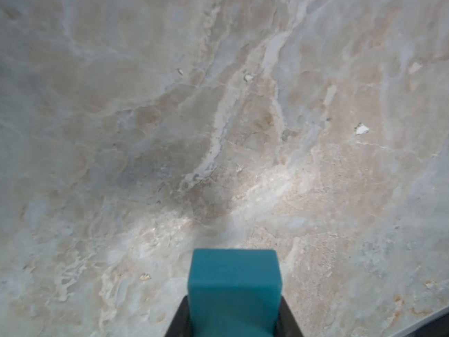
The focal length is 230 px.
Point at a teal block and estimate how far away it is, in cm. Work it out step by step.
Location: (235, 279)
Endpoints: (190, 312), (277, 312)
Span in pixels = 277 − 190 = 87 px
True span ≈ 2.8 cm
Depth = focal length × true span ÷ span in pixels = 230 × 2.8 ÷ 87 = 7.4 cm
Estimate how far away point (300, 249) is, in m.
0.16
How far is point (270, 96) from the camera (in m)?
0.12
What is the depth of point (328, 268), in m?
0.17
